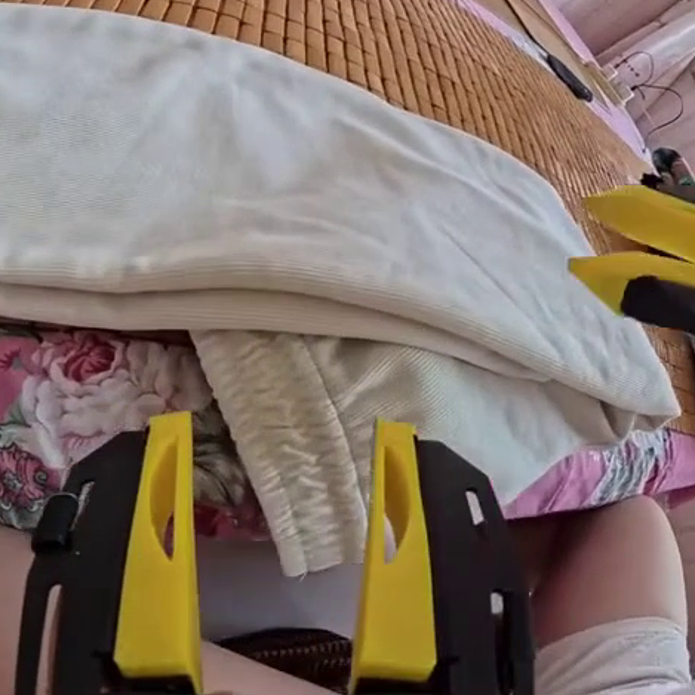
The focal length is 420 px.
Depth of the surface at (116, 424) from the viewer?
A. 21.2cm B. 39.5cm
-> A
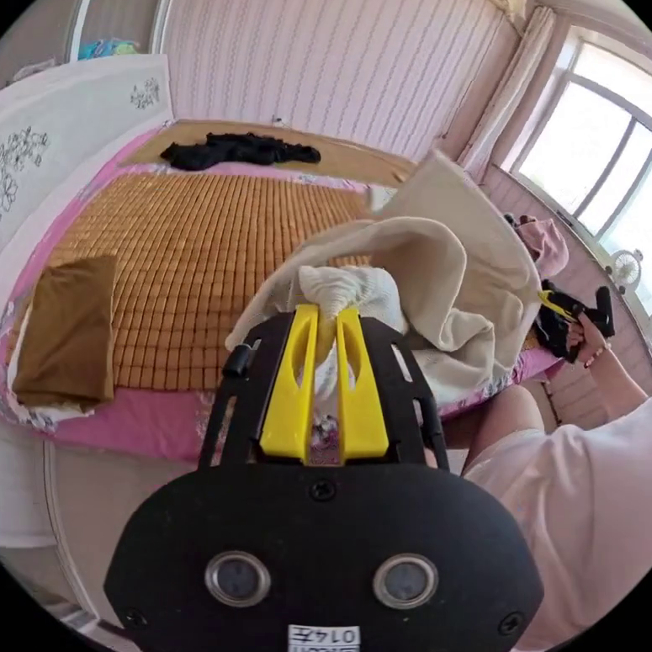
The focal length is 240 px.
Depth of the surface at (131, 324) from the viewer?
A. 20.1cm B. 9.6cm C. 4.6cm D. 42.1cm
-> D
